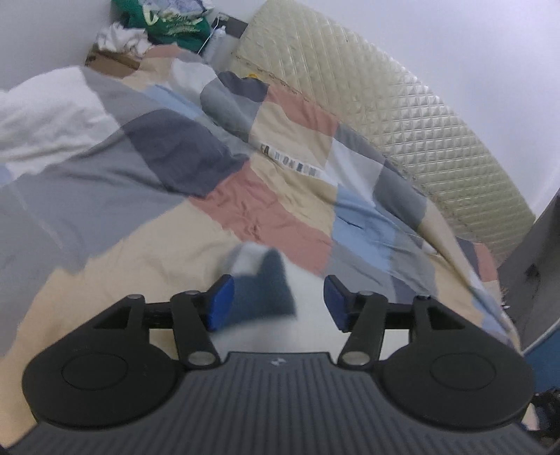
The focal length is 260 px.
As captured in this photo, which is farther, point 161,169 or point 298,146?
point 298,146

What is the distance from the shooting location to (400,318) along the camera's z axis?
9.1 cm

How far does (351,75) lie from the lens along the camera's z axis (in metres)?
0.947

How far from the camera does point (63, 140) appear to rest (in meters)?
0.257

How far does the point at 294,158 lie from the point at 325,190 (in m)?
0.109

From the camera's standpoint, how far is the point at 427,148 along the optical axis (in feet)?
3.318

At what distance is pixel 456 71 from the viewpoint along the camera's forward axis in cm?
89.3

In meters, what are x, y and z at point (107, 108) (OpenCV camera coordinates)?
(-0.259, -0.168, 0.303)

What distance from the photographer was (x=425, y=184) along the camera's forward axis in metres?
1.071

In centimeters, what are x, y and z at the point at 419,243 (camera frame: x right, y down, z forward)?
(40.2, 6.7, 68.3)

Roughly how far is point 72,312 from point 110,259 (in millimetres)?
86

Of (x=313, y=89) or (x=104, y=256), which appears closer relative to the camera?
(x=104, y=256)

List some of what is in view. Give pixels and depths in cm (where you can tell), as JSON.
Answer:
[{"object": "fuzzy fleece garment", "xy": [269, 284]}, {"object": "crumpled matt cotton patchwork quilt", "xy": [244, 209], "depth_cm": 44.7}]

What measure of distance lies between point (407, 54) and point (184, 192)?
1.155 m

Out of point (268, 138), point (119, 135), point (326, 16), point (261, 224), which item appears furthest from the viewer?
point (326, 16)

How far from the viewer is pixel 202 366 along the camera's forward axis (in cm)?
5.7

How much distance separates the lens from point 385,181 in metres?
0.716

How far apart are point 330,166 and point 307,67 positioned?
0.538 metres
